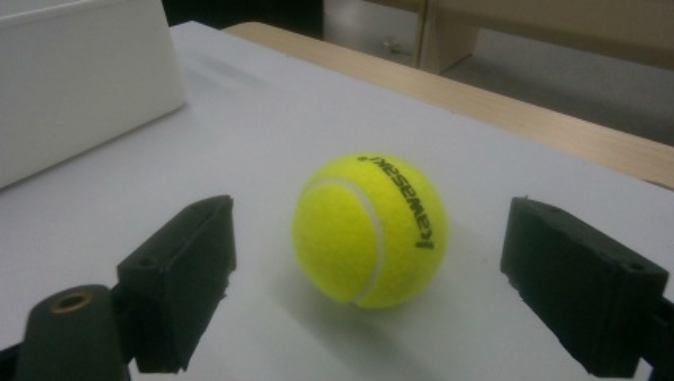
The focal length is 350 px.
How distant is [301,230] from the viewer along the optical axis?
140 mm

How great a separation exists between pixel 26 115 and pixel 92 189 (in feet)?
0.20

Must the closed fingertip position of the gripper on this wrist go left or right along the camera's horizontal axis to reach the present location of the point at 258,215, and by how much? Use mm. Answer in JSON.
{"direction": "left", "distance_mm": 56}

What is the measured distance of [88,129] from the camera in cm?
25.0

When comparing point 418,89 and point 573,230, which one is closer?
point 573,230

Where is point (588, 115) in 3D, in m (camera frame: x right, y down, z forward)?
(1.192, -0.360, 1.608)

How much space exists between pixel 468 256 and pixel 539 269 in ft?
0.34

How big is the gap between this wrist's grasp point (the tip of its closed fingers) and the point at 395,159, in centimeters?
4.1

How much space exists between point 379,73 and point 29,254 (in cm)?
34.7

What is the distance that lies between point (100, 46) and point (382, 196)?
0.23 m

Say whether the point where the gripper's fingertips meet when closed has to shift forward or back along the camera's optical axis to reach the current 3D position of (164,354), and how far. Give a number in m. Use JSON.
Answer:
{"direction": "back", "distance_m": 0.050}

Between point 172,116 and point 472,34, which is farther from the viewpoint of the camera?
point 472,34

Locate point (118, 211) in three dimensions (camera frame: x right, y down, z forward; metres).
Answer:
(-0.135, 0.013, 0.214)

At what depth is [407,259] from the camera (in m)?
0.13

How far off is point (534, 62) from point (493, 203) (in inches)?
87.64

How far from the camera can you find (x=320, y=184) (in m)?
0.14

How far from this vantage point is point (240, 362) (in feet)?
0.48

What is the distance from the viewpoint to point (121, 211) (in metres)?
0.21

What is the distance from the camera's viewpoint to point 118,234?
200 millimetres

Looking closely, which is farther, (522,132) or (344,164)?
(522,132)

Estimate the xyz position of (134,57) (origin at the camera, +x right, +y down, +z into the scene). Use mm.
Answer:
(-147, -98, 250)

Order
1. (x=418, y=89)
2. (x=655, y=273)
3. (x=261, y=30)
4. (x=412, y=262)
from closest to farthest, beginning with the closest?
(x=655, y=273), (x=412, y=262), (x=418, y=89), (x=261, y=30)

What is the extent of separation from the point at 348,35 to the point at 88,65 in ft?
7.76

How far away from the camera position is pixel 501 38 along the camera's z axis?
2.27 metres

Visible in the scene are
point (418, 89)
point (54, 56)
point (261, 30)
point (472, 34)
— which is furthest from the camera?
point (472, 34)

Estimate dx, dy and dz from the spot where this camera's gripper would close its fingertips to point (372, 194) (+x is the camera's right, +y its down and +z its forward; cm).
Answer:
(0.5, -0.7, 1.4)

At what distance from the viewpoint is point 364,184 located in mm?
129
